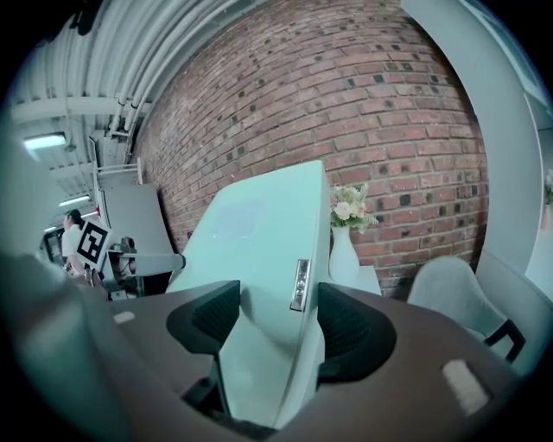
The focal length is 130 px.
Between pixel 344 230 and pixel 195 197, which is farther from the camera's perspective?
pixel 195 197

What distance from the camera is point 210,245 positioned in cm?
13.6

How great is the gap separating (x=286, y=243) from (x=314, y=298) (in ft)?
0.15

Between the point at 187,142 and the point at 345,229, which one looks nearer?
the point at 345,229

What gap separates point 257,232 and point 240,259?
2.9 centimetres

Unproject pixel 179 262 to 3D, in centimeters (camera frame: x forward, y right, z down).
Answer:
(14.6, -13.3, 5.9)

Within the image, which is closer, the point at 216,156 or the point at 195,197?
the point at 216,156

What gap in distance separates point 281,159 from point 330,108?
0.27m

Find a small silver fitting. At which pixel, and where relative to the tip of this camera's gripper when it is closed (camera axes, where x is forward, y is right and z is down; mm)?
(300,284), offset (-24, 22, -8)

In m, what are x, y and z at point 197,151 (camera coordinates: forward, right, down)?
(0.695, -0.511, -0.425)

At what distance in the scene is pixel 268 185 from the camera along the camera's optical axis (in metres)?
0.14

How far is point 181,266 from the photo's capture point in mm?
146

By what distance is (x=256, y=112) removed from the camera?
1.596ft

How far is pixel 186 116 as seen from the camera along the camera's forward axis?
2.215 feet

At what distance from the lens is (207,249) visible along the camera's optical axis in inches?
5.32

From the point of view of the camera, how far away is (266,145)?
51.1cm

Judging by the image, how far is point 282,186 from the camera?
13.4 cm

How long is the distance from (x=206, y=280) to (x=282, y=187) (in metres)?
0.12
